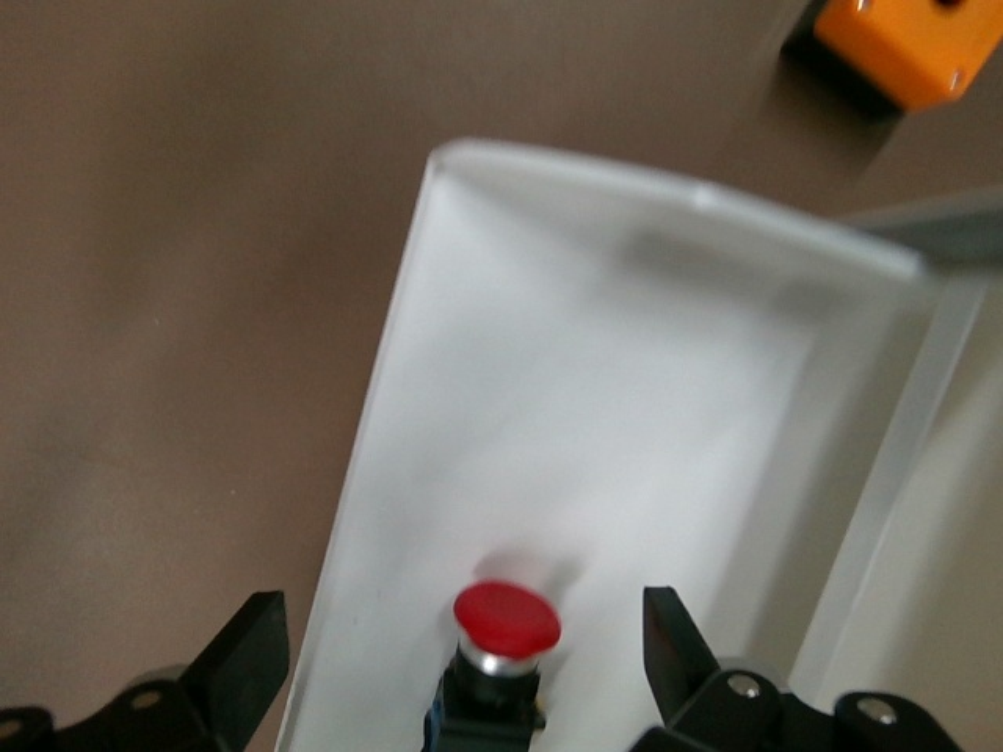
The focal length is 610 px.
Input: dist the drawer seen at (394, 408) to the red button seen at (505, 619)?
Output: about 8.7cm
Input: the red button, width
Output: about 3.9cm
